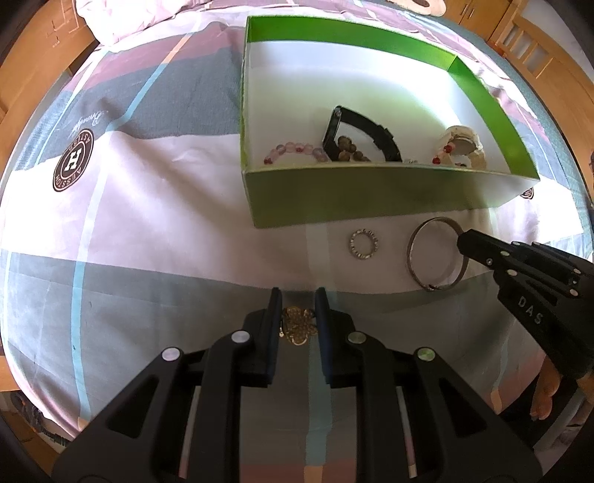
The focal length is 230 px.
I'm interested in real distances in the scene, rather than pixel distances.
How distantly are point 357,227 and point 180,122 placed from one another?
190 mm

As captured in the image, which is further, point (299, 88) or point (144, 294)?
point (299, 88)

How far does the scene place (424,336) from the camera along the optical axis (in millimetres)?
145

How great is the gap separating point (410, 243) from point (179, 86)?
29.3 cm

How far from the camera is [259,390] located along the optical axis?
12.5 cm

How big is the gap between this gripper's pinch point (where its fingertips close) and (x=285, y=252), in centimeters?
3.5

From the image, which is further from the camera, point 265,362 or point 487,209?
point 487,209

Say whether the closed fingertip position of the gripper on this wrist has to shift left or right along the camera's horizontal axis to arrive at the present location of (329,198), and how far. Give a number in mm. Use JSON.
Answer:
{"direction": "right", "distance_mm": 19}

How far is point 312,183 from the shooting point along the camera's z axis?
4.20 inches

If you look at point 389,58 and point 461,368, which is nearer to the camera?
point 461,368

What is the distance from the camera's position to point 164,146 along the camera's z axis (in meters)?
0.172

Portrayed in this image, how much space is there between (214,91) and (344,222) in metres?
0.191

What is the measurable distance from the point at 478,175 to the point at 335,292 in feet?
0.418

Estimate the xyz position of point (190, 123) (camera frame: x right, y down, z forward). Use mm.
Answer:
(-101, -107, 182)

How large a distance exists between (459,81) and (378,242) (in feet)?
0.886

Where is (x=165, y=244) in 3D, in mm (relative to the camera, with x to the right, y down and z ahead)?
(-96, 6, 147)

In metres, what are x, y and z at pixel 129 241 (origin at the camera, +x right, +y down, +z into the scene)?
(-0.131, 0.004, 0.145)

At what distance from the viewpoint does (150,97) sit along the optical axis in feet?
0.629

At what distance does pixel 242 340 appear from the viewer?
7.3cm

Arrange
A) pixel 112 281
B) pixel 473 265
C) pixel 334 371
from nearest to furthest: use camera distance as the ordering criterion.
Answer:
1. pixel 334 371
2. pixel 112 281
3. pixel 473 265

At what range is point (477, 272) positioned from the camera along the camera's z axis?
0.166 m

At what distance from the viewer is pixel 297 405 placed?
0.124 metres

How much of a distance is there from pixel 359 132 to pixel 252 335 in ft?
0.631

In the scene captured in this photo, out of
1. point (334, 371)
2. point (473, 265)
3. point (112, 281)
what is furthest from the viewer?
point (473, 265)

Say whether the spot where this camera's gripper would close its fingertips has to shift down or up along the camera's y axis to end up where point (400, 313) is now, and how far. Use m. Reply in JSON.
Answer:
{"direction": "down", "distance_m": 0.022}

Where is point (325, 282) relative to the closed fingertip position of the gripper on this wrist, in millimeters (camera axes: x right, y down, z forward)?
(20, -4, 21)

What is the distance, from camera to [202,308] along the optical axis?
0.453ft
